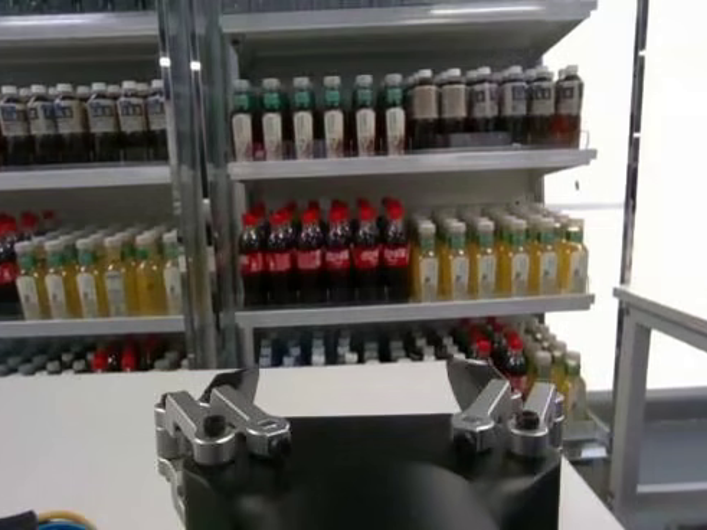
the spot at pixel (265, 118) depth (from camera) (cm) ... 112.5
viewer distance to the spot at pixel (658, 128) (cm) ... 153.6
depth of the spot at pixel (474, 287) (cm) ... 117.0
